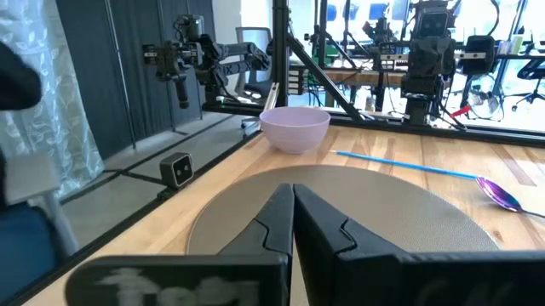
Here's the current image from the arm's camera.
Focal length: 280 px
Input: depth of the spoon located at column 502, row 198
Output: ~397 millimeters.
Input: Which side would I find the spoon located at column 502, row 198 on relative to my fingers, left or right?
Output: Right.
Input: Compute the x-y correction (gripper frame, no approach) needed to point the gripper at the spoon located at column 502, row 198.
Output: 325 millimeters to the right / 149 millimeters down.
